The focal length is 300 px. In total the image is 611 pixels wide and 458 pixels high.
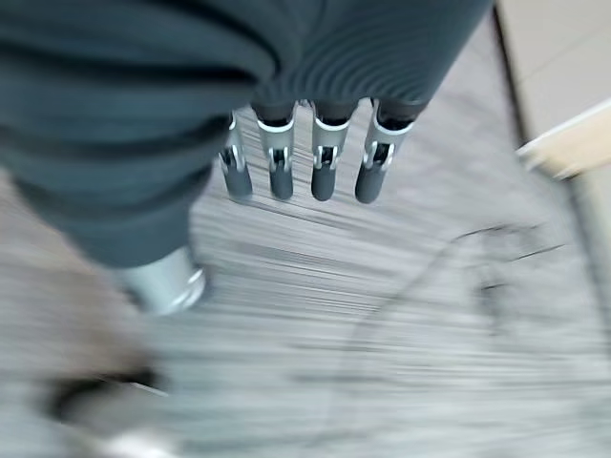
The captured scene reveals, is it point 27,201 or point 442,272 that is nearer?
point 27,201

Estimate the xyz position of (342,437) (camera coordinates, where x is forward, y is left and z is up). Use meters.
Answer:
(0.661, -0.112, -0.418)

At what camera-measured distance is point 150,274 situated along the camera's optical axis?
236mm

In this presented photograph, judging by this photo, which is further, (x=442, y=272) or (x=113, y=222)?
(x=442, y=272)

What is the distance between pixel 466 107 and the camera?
1.179 m

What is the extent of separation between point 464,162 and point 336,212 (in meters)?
0.614

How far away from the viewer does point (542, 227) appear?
1.194 m

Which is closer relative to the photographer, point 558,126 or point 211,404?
point 211,404

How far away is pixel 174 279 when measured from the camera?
260 millimetres

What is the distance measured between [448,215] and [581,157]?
86.5 centimetres

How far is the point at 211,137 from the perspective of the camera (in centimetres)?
7.2

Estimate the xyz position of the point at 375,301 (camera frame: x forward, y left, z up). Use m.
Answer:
(0.786, -0.221, -0.145)

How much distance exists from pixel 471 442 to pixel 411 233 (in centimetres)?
58.1

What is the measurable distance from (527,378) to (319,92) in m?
1.242

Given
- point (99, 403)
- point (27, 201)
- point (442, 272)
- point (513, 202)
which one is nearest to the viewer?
point (27, 201)

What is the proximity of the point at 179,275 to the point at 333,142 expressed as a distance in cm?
17.2

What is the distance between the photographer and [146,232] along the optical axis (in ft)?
0.483

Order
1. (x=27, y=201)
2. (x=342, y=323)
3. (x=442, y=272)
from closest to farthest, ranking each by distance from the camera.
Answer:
1. (x=27, y=201)
2. (x=342, y=323)
3. (x=442, y=272)

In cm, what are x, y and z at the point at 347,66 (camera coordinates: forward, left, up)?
(6.2, -1.1, 3.7)

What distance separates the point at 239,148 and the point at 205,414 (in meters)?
0.543

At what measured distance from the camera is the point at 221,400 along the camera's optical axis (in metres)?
0.575

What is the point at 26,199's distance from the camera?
0.094m

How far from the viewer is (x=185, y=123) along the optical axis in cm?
6.2
